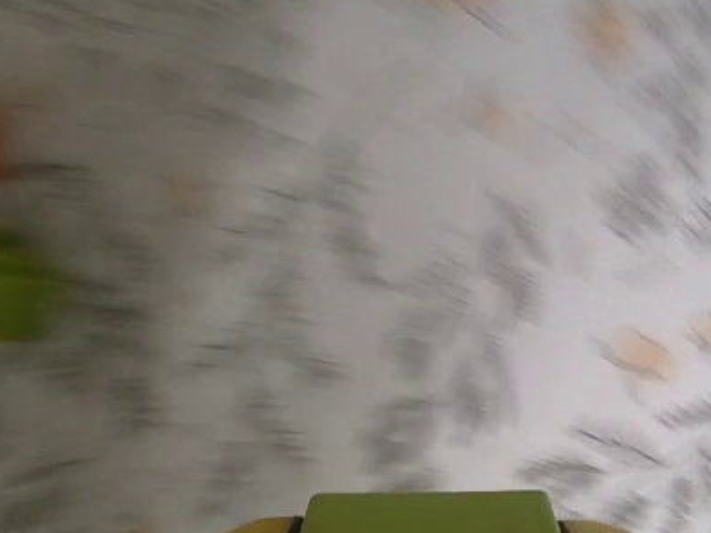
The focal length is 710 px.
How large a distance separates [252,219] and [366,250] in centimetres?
3.4

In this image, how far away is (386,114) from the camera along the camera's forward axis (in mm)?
198

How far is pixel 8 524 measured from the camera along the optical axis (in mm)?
208

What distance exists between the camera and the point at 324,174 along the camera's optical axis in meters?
0.20

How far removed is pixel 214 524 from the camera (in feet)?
0.65

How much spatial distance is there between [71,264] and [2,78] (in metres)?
0.06

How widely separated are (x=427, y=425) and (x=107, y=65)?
138mm

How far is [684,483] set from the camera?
0.18 metres

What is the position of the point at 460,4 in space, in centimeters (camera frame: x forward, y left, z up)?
(19.7, -2.9, 7.2)

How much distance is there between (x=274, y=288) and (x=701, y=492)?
0.13m

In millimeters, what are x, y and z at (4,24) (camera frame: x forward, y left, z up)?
(220, 103, 71)

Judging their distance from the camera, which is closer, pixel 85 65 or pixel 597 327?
pixel 597 327

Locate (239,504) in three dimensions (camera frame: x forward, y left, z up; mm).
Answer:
(197, 32, -67)

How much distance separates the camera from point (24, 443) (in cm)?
20.9

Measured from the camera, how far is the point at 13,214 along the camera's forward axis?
21.5 centimetres

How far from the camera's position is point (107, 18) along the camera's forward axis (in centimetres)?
21.4

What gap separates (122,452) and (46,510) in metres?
0.03

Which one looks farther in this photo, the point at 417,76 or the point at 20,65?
the point at 20,65

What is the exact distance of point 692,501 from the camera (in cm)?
17.6

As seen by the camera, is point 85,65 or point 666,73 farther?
point 85,65

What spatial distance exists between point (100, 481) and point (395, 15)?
15.6 centimetres
